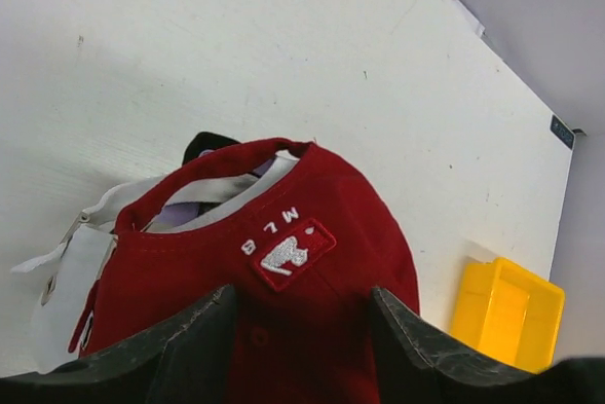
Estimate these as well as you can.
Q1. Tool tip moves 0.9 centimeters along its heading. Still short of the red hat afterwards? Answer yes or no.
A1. yes

